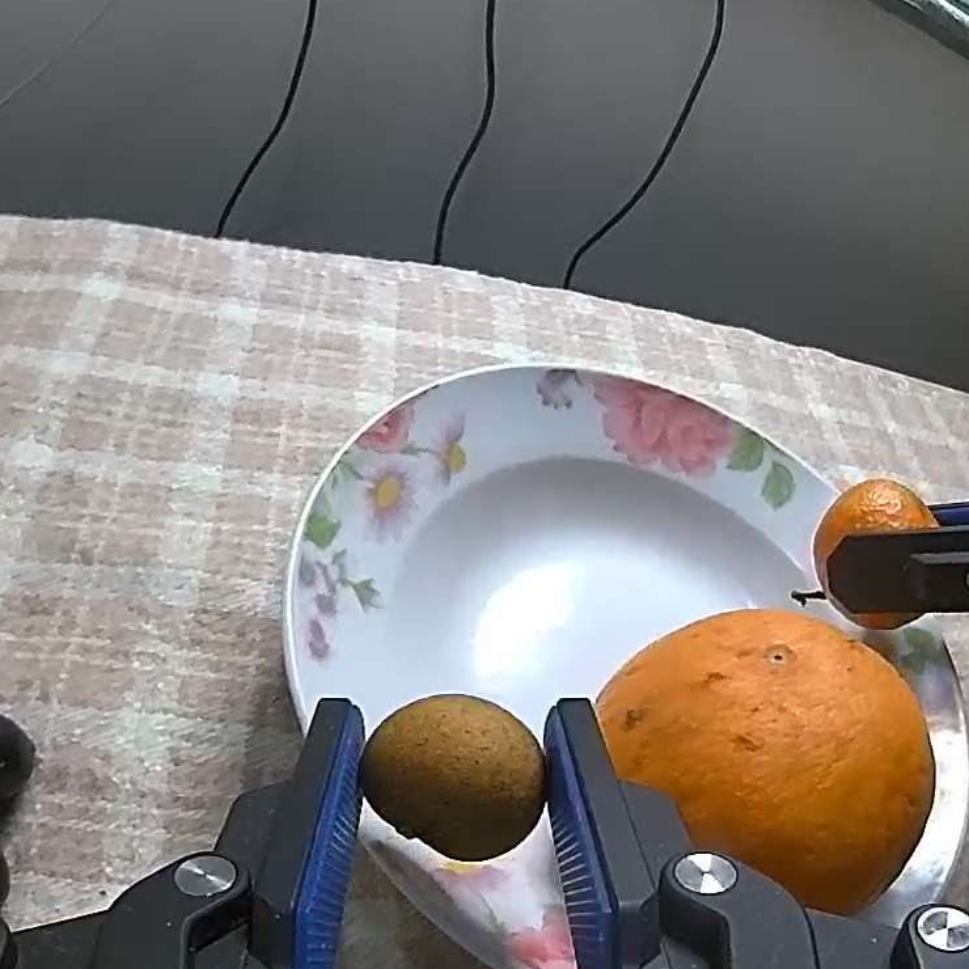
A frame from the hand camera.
Poking the big orange near x=773, y=760 so it drifts away from the small brown kiwi near x=458, y=773: left or right side, as the camera sees it? Left
Tap the big orange near x=773, y=760 on its side nearest the small brown kiwi near x=458, y=773. Does it scoot right or left as the camera sees it? Right
